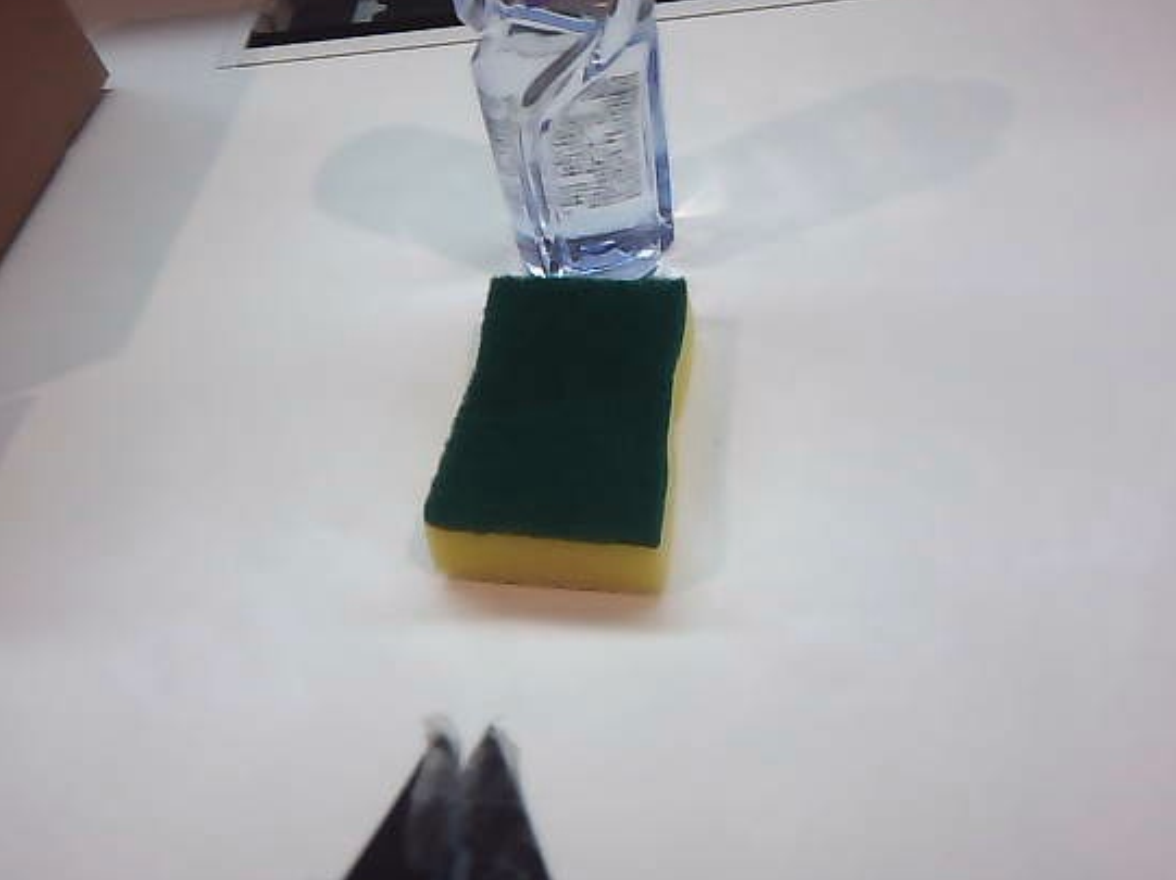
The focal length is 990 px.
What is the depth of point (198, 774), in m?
0.27
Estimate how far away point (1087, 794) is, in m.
0.24
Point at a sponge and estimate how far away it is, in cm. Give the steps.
Position in the image: (548, 489)
Endpoints: (458, 417), (667, 438)
Size in pixels = √((667 − 458)² + (438 − 417)²) = 210 px
Physical size ≈ 6.5 cm
Distance from the camera = focal length × physical size ÷ size in pixels = 990 × 6.5 ÷ 210 = 30.6 cm
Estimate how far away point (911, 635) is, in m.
0.27
